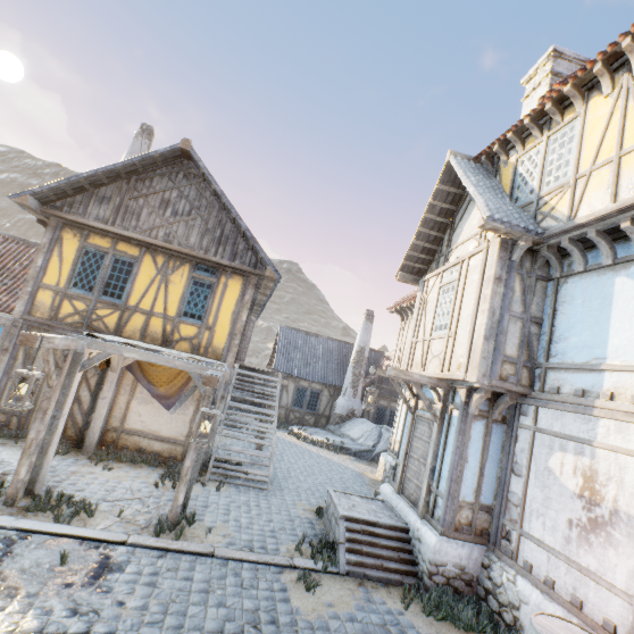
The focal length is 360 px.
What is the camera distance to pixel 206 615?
4.89 metres

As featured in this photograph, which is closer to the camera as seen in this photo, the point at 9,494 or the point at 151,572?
the point at 151,572

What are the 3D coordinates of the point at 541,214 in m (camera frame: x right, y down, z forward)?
(4.48, -2.06, 7.18)

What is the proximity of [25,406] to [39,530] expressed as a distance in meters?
2.05

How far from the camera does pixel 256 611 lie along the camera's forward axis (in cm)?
519

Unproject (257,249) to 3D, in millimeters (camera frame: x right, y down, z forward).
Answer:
(-1727, -1963, 10563)

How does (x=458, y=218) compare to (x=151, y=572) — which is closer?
(x=151, y=572)

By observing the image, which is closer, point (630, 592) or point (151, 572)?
point (630, 592)

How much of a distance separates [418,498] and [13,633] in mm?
7011

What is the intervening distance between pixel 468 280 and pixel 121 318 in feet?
30.5

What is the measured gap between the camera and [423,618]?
5962mm

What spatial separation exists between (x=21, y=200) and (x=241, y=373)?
825cm

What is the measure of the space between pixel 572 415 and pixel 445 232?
6.31m

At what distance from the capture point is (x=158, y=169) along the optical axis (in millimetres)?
10782

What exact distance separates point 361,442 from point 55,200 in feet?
53.0

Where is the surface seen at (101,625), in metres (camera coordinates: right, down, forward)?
(-2.52, 3.62, 4.33)

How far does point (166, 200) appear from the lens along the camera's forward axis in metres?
10.7

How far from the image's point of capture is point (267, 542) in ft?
23.8

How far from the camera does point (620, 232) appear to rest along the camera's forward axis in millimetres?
6020

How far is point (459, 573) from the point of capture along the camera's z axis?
6763 millimetres

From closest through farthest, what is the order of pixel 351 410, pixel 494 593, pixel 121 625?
pixel 121 625 → pixel 494 593 → pixel 351 410

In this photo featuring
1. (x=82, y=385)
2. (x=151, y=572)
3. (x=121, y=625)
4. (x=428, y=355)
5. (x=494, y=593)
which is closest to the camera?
(x=121, y=625)

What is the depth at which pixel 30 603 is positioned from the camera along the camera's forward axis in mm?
4401
